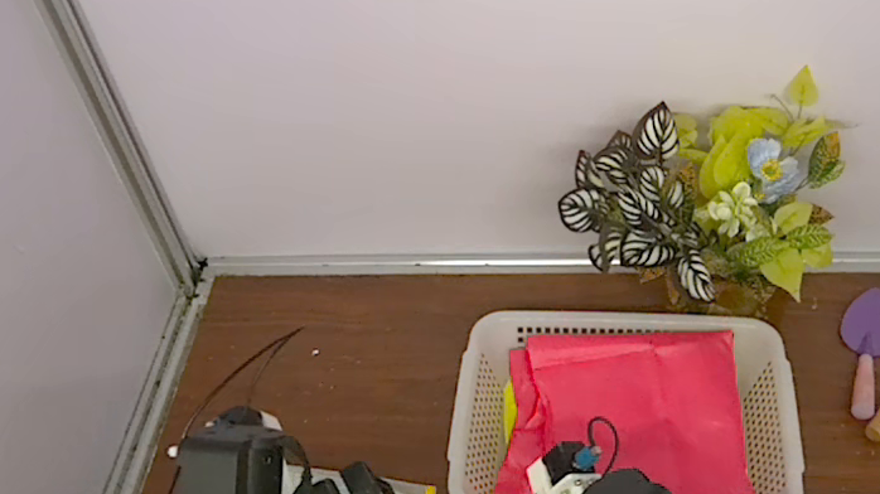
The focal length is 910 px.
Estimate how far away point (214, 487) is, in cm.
56.5
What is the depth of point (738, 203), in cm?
95.8
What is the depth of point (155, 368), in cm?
120.1
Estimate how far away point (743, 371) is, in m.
1.03
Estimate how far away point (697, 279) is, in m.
0.90
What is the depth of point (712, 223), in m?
0.98
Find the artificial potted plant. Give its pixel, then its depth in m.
(725, 207), 0.960 m
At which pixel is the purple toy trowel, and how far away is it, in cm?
(870, 325), 115.9 cm
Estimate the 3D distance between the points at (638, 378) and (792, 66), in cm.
40.1
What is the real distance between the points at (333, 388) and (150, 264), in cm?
32.8
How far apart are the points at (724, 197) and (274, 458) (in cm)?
56.3
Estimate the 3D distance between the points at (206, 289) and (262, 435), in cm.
71.5
